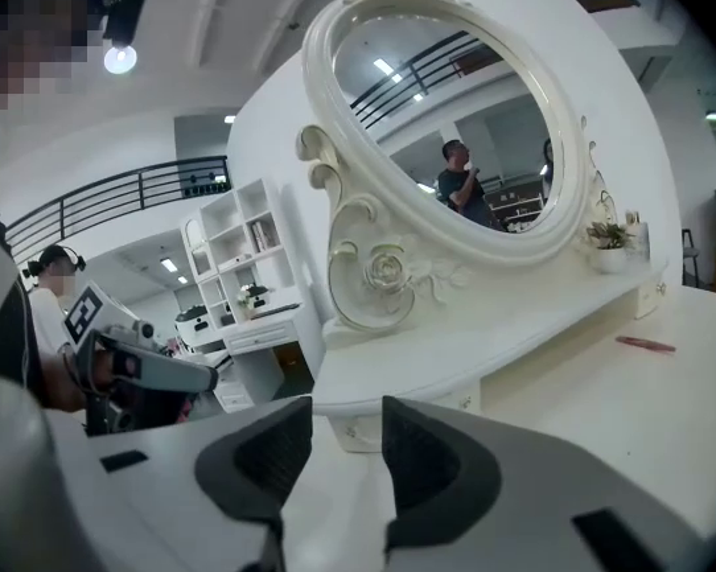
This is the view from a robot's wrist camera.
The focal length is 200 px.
What's the z-distance of the drawer @ (350, 429) from the camera? Answer in feet.
0.6 ft

So which is further, the spot at pixel (215, 234) or the spot at pixel (237, 182)?
The spot at pixel (237, 182)

Can you tell me which is farther away, the spot at pixel (198, 155) or the spot at pixel (270, 312)?
The spot at pixel (198, 155)

camera to the spot at pixel (287, 128) distance pls
Answer in feet.
4.9 ft

depth of the spot at pixel (181, 258)
Answer in feet.
9.1 ft

